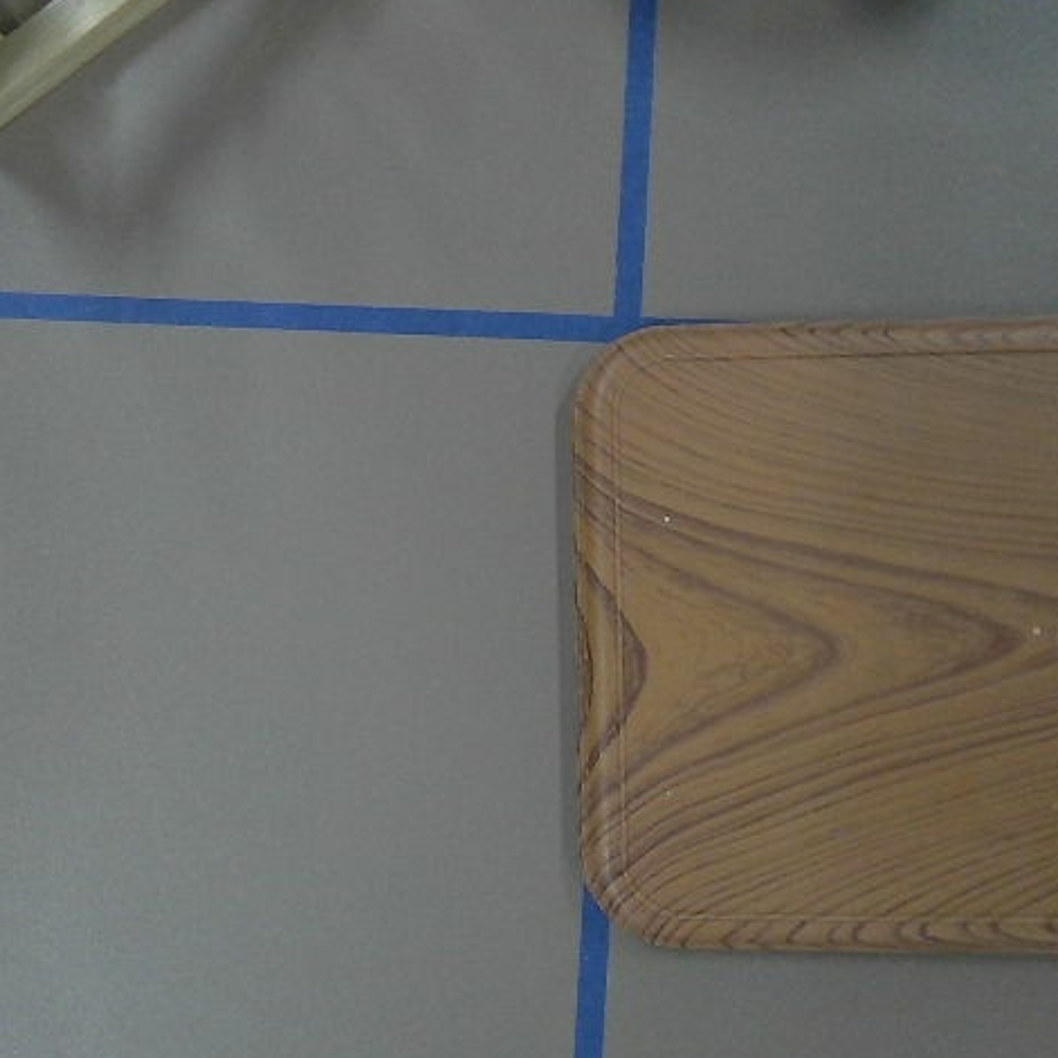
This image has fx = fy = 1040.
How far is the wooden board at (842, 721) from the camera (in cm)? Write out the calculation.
Actual span ≈ 21.2 cm
Endpoints: (842, 324), (842, 946)
Apparent span = 946 - 324 = 622 px
Depth = focal length · actual span / apparent span = 1040 · 21.2 / 622 = 35.4 cm
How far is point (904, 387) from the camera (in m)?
0.359
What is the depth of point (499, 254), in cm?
38.8
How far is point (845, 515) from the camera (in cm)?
35.8
